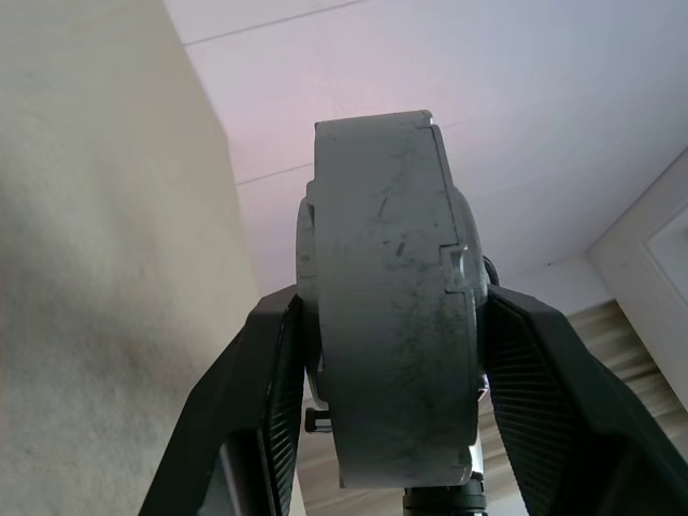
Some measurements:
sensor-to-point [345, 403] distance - 8.3cm
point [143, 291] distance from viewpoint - 27.4cm
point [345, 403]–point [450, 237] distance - 3.9cm
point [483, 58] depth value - 81.7cm
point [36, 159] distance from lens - 20.2cm
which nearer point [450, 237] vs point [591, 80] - Point [450, 237]
